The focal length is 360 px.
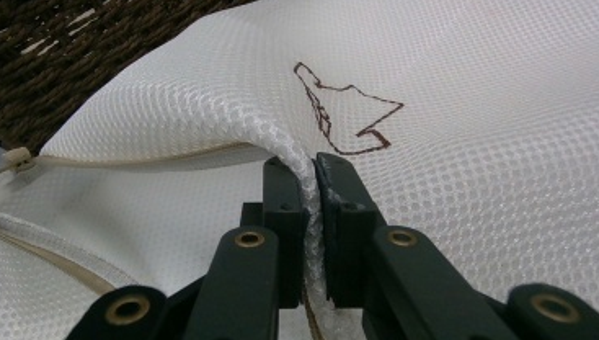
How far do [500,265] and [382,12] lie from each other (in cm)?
20.1

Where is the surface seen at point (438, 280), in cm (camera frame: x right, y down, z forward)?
(2.4, 1.9, 6.2)

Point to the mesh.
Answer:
(469, 141)

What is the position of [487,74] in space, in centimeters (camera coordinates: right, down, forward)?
(10.8, -5.5, 20.9)

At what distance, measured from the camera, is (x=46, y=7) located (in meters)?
0.185

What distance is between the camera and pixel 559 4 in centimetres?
22.8

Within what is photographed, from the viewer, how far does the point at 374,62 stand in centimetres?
23.1

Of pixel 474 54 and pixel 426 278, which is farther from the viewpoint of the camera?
pixel 474 54

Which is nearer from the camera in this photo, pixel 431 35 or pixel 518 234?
pixel 518 234

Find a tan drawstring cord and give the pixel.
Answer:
(142, 159)

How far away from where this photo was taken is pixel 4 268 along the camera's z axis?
0.137 meters

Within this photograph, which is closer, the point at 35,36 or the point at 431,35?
the point at 35,36

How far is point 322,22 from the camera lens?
0.266m

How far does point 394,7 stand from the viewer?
10.17 inches

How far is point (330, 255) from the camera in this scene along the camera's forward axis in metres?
0.082

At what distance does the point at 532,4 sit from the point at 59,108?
0.305m

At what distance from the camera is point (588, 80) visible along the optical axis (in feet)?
0.613

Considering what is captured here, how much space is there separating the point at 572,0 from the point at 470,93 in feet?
0.329

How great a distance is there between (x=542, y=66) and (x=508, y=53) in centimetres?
2.0
